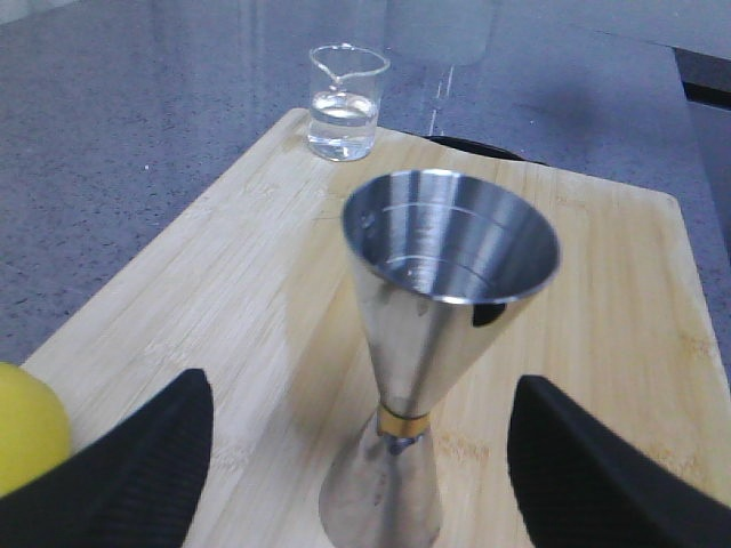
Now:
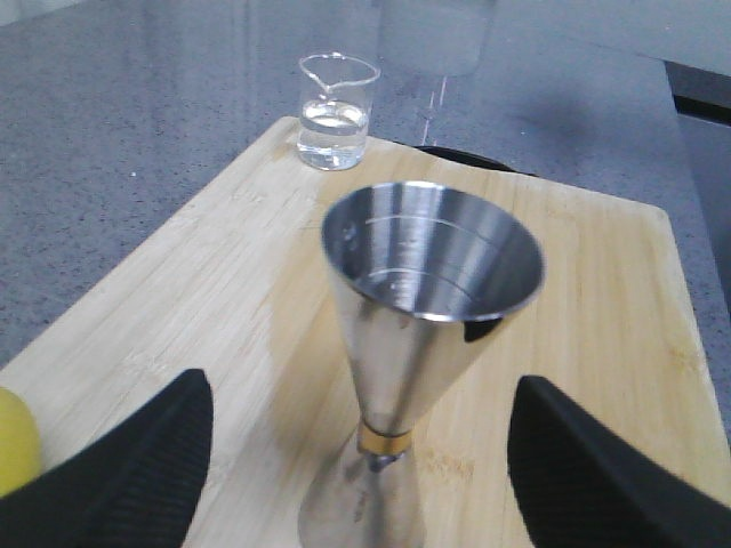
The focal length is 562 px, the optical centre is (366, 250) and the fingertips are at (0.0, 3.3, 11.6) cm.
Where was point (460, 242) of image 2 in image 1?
[476, 229]
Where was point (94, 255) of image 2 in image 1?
[111, 247]
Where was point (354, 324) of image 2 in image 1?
[374, 309]
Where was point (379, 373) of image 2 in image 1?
[398, 357]
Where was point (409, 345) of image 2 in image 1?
[427, 329]
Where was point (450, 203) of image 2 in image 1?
[466, 191]
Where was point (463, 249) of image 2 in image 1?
[479, 235]
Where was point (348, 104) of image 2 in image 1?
[358, 95]
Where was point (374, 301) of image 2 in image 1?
[394, 286]
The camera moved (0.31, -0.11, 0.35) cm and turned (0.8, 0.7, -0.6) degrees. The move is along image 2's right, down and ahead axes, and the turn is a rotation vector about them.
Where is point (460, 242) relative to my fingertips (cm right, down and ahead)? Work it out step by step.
Match in image 1: (476, 229)
Lens distortion: small
Corrected for the turn = (476, 229) rotated by (-0.8, -0.7, 0.6) degrees = (469, 238)
Shift in x = 469 - 460 = 9 px, too small to triangulate
Estimated depth ≈ 13.7 cm
Right of the camera = (x - centre x) · depth / focal length = (460 - 366) · 13.7 / 562 = 2.3 cm
Down from the camera = (y - centre y) · depth / focal length = (242 - 250) · 13.7 / 562 = -0.2 cm
From the fingertips = (right, down, depth) - fingertips = (2.3, -0.2, 13.7) - (0.0, 3.3, 11.6) = (2.3, -3.5, 2.1) cm
Between the fingers? no
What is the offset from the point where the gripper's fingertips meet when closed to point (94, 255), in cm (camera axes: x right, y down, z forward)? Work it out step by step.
Match in image 1: (111, 247)
Lens distortion: small
Corrected for the turn = (111, 247) rotated by (-0.8, -0.7, 0.6) degrees = (103, 252)
Shift in x = 103 - 94 = 9 px, too small to triangulate
Estimated depth ≈ 30.0 cm
Right of the camera = (x - centre x) · depth / focal length = (94 - 366) · 30.0 / 562 = -14.5 cm
Down from the camera = (y - centre y) · depth / focal length = (255 - 250) · 30.0 / 562 = 0.3 cm
From the fingertips = (right, down, depth) - fingertips = (-14.5, 0.3, 30.0) - (0.0, 3.3, 11.6) = (-14.5, -3.0, 18.4) cm
Between the fingers? no
